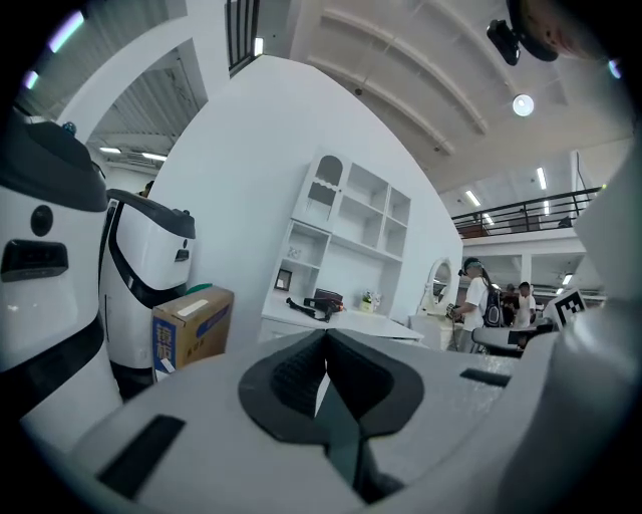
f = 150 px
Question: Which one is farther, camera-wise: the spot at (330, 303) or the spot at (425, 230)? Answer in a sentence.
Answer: Of the spot at (330, 303) and the spot at (425, 230), the camera is farther from the spot at (425, 230).

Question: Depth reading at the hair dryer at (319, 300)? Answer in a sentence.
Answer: Seen from the camera, the hair dryer at (319, 300) lies at a depth of 0.90 m.

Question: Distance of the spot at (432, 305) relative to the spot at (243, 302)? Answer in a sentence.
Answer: The spot at (432, 305) lies at a distance from the spot at (243, 302) of about 2.12 m.

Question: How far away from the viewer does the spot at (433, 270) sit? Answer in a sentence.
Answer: The range from the camera to the spot at (433, 270) is 1.70 m.

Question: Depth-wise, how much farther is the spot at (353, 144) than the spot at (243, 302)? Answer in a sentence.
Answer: The camera's distance to the spot at (353, 144) is greater than its distance to the spot at (243, 302) by 0.35 m.

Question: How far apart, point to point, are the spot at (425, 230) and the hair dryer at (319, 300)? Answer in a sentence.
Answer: In the real scene, the spot at (425, 230) and the hair dryer at (319, 300) are separated by 1.68 m, point to point.

